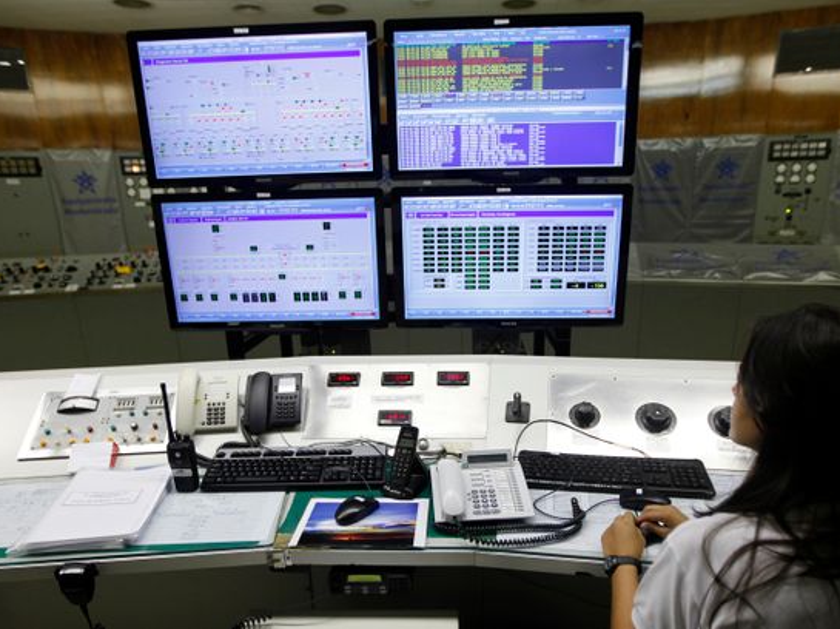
### how big is the computer monitor seen at column 514, row 96 lengthwise
[m] Tell me briefly.
Maybe 0.60 metres.

### The black keyboard seen at column 617, row 474 — real length, in m? Tell me briefly.
I'd put the black keyboard seen at column 617, row 474 at 0.40 metres.

### Find the depth of the black keyboard seen at column 617, row 474. [m] Tell me briefly.
1.37 metres from the camera.

